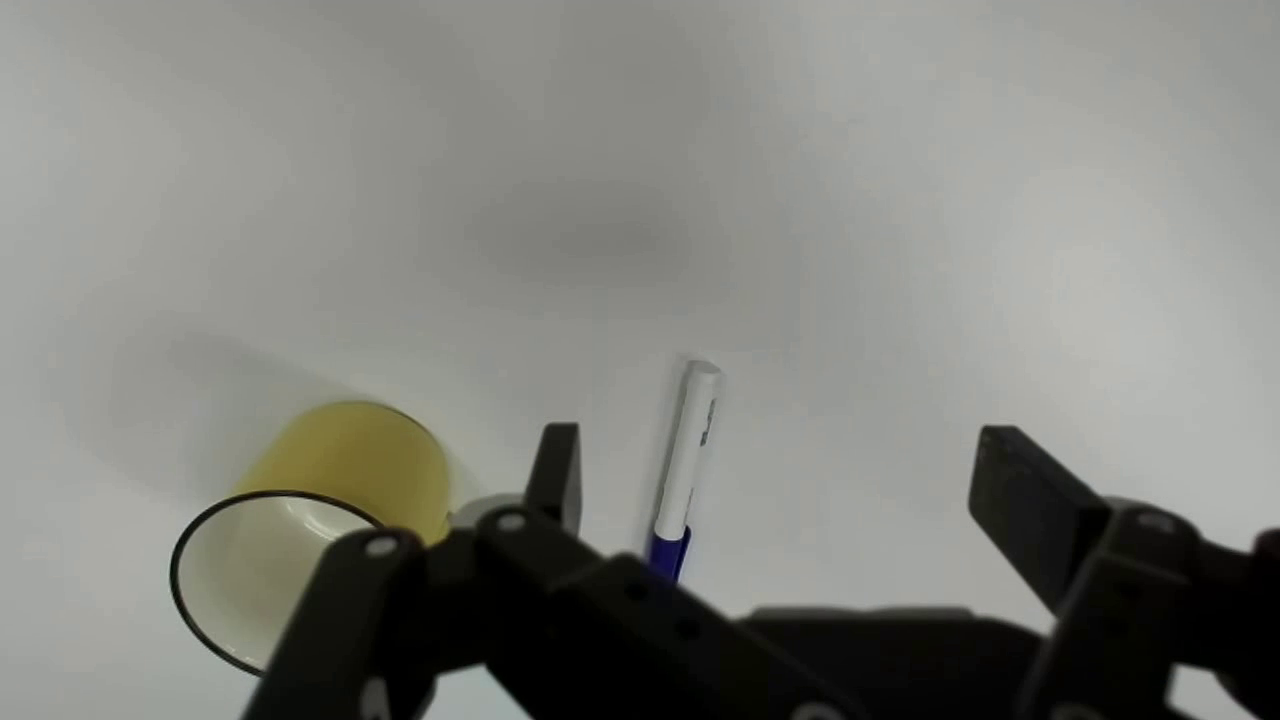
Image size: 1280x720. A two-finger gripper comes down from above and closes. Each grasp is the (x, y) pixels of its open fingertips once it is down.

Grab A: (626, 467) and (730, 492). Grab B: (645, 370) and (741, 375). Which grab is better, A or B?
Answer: A

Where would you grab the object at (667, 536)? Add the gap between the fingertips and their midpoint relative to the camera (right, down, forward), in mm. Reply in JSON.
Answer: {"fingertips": [[634, 470], [722, 489]], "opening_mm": 47, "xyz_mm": [18, 59, 374]}

